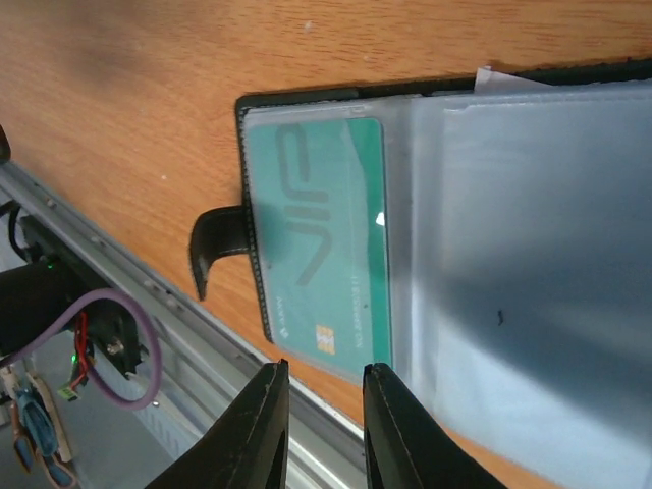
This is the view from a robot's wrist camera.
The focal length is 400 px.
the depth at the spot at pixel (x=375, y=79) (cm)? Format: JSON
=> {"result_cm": 11.2}
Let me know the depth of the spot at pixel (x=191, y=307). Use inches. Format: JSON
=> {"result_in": 10.2}
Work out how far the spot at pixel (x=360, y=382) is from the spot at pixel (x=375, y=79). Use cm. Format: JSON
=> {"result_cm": 9.9}
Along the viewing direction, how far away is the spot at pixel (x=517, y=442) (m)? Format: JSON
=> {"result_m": 0.107}
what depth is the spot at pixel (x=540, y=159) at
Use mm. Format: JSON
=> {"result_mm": 83}
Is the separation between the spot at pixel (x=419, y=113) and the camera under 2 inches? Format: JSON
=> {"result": false}
